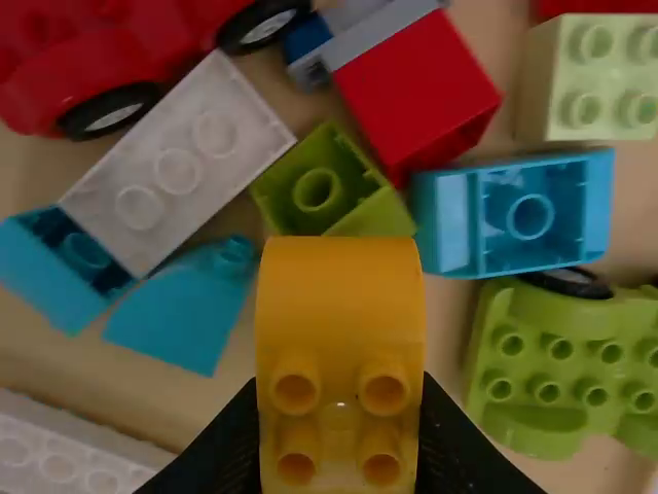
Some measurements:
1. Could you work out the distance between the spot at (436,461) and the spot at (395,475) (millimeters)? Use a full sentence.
The straight-line distance between the spot at (436,461) and the spot at (395,475) is 12 mm.
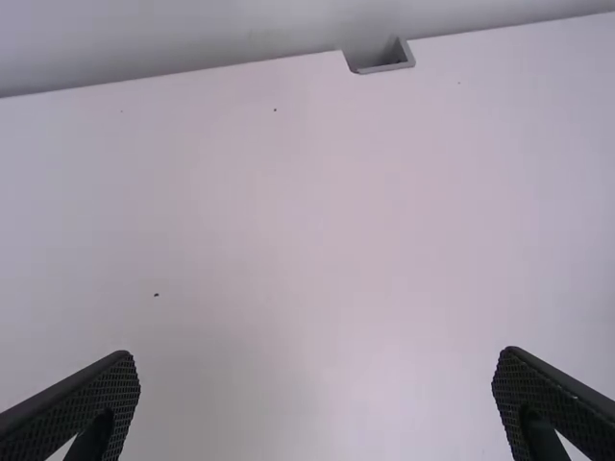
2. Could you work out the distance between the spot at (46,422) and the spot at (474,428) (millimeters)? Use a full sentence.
The straight-line distance between the spot at (46,422) and the spot at (474,428) is 267 mm.
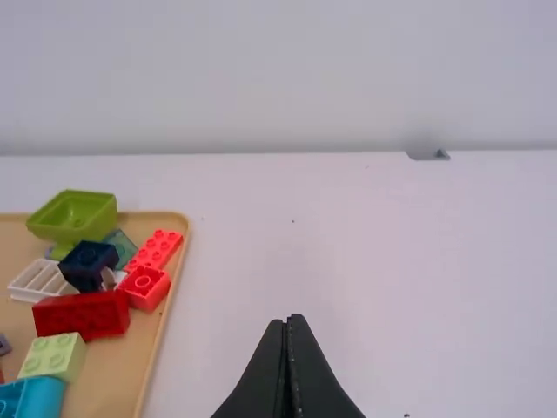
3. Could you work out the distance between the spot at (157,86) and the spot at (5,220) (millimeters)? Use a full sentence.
The straight-line distance between the spot at (157,86) and the spot at (5,220) is 266 mm.
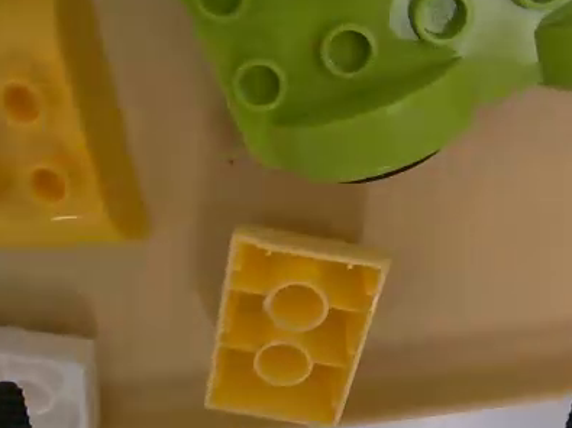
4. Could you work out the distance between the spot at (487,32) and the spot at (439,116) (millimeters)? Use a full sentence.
The straight-line distance between the spot at (487,32) and the spot at (439,116) is 17 mm.
